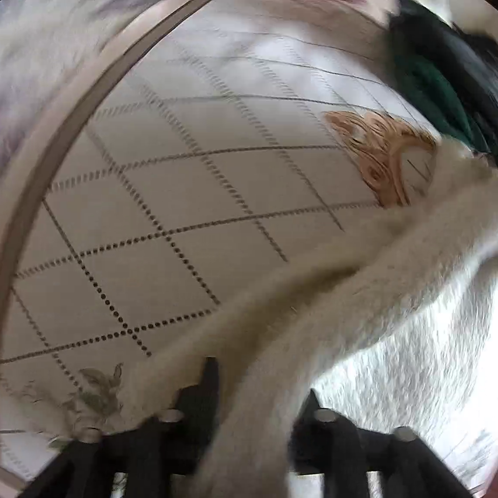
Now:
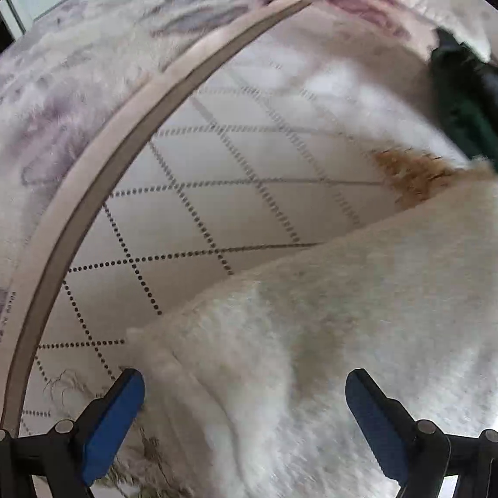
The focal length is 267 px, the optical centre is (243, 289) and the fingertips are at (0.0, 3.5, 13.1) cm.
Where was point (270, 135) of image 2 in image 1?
[214, 105]
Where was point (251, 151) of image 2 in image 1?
[194, 123]
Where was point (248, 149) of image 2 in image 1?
[191, 121]
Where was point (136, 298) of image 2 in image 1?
[86, 296]
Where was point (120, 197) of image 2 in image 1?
[59, 189]
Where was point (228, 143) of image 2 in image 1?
[169, 117]
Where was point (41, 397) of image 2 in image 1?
[12, 413]
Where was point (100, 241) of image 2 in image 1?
[43, 240]
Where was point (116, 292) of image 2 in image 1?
[64, 293]
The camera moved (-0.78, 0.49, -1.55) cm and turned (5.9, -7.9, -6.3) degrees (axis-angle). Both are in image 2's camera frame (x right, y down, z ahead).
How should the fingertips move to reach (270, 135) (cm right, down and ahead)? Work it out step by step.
Same point in image 1: (214, 105)
Lens distortion: too large to triangulate
Estimated depth: about 26.7 cm
Right of the camera: about 3.0 cm
Down from the camera: about -17.5 cm
From the fingertips = (right, down, depth) - fingertips = (3.0, -17.5, 26.7) - (0.0, 3.5, 13.1) = (3.0, -21.0, 13.6) cm
Between the fingers? no
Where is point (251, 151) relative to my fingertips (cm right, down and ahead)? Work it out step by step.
Same point in image 1: (194, 123)
Lens distortion: too large to triangulate
Estimated depth: about 25.9 cm
Right of the camera: about 0.8 cm
Down from the camera: about -14.7 cm
From the fingertips = (right, down, depth) - fingertips = (0.8, -14.7, 25.9) - (0.0, 3.5, 13.1) = (0.8, -18.2, 12.8) cm
Between the fingers? no
